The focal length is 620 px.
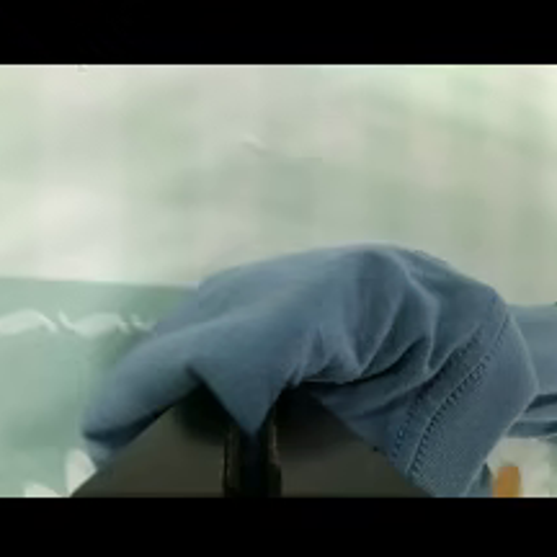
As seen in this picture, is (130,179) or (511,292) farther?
(511,292)

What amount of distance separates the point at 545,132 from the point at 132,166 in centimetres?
33.3

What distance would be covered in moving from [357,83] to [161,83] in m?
0.127

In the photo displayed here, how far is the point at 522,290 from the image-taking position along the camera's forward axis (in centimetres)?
45.8

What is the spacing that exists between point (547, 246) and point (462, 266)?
0.326 feet

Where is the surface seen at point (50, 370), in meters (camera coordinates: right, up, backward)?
(-0.098, -0.039, -0.263)

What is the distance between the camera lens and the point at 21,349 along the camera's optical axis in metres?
0.256

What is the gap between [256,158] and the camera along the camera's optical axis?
328 mm

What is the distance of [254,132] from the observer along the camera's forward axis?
327mm

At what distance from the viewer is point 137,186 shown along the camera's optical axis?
289 millimetres

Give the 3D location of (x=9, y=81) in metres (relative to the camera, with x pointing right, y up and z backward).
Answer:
(-0.112, 0.082, -0.256)

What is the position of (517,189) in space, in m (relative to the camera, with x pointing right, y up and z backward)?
(0.173, 0.064, -0.455)

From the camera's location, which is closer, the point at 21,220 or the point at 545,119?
the point at 21,220

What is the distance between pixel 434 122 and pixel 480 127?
4.7 cm

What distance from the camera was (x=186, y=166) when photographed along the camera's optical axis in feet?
0.999

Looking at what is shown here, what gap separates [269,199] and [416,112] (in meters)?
0.130

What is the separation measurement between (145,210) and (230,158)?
0.182ft

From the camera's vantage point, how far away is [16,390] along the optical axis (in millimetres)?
255

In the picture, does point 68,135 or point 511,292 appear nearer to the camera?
point 68,135

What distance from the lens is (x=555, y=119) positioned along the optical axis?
484 mm

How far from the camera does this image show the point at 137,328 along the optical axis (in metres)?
0.287
